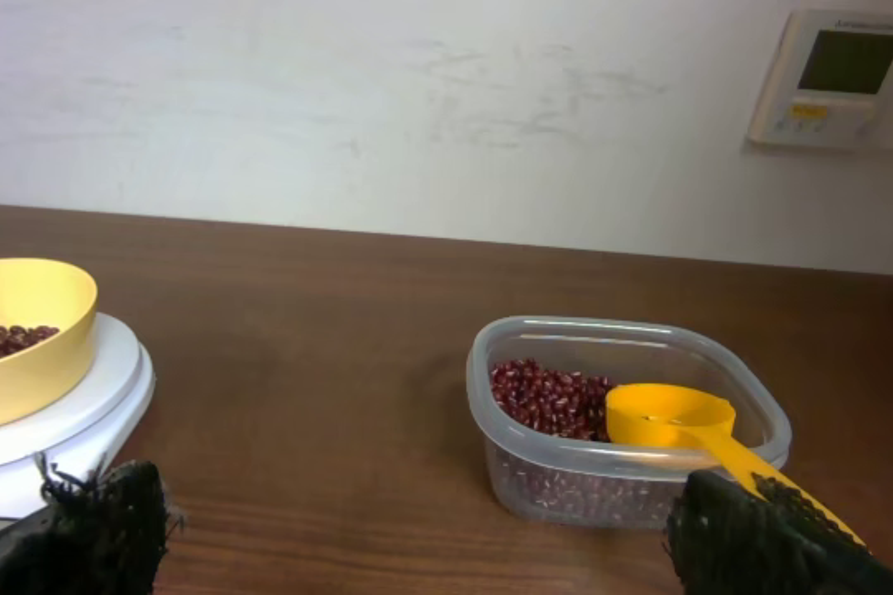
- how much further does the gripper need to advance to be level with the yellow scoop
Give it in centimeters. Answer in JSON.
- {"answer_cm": 15.3}
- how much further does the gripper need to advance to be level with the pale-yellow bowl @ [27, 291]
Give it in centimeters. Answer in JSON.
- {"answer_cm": 23.1}
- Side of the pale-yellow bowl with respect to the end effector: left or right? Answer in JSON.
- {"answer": "left"}
